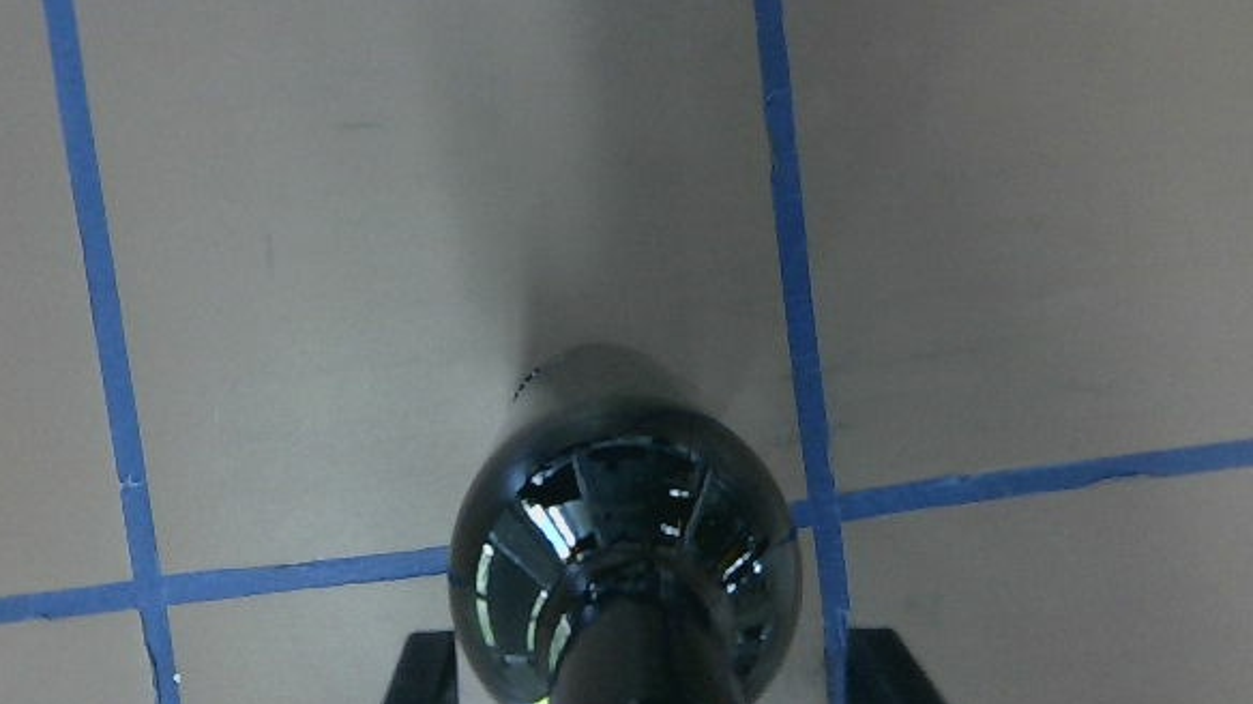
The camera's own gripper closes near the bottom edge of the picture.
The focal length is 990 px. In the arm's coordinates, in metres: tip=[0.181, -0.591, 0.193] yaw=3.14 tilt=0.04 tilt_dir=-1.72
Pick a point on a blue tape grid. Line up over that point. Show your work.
Blue tape grid: pixel (153, 589)
Where the gripper would land: (605, 447)
Gap right in the picture ≈ -0.162 m
Gap up in the picture ≈ -0.048 m
Picture right, in the arm's axes = (cos(yaw), sin(yaw)) = (cos(3.14), sin(3.14)) = (-1.000, 0.002)
Picture up, in the arm's axes = (-sin(yaw), cos(yaw)) = (-0.002, -1.000)
Move = gap right × picture right + gap up × picture up = -0.162 × (-1.000, 0.002) + (-0.048) × (-0.002, -1.000) = (0.162, 0.048) m
Goal = tip + move = (0.181, -0.591) + (0.162, 0.048) = (0.343, -0.543) m
Distance to move = √(0.162² + 0.048²) = 0.169 m
Lined up before moving (within 0.02 m)? 0.169 ≥ 0.02, so no
